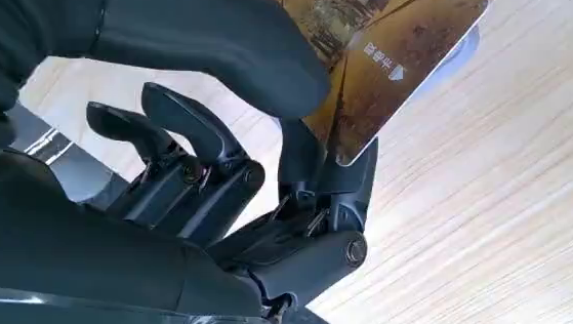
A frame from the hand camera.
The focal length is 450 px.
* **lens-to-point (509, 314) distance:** 27.4 centimetres
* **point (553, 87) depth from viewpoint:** 19.2 centimetres
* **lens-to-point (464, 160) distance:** 21.8 centimetres
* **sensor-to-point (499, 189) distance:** 22.4 centimetres
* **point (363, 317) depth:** 28.7 centimetres
